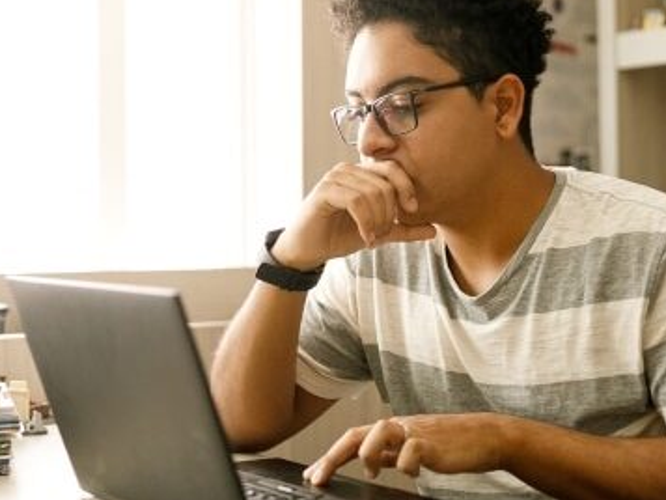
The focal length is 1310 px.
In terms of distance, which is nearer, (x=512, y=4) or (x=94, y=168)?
(x=512, y=4)

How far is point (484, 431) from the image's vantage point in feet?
4.13

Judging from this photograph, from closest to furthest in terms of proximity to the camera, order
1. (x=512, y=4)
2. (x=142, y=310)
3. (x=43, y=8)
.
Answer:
(x=142, y=310) → (x=512, y=4) → (x=43, y=8)

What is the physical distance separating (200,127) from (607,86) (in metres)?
0.83

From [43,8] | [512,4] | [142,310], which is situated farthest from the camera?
[43,8]

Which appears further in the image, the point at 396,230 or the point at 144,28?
the point at 144,28

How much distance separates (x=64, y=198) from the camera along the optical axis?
248cm

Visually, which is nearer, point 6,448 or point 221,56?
point 6,448

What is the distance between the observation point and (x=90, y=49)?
2.51 meters

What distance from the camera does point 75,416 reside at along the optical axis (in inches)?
47.1

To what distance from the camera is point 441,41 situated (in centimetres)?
158

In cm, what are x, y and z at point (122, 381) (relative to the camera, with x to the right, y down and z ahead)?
(-17, 11, 107)

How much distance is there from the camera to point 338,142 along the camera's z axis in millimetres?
2654

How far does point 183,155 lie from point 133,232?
0.63 ft

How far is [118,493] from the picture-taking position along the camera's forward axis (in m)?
1.17

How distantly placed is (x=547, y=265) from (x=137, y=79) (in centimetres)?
130

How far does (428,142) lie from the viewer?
1.55 m

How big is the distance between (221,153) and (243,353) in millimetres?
1148

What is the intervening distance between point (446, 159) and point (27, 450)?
1.95 ft

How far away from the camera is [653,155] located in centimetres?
277

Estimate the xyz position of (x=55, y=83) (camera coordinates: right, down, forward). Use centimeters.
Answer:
(-53, -32, 248)

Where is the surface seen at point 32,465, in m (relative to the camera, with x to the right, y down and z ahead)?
(-0.33, 0.23, 1.41)

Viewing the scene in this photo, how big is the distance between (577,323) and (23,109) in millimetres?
1340
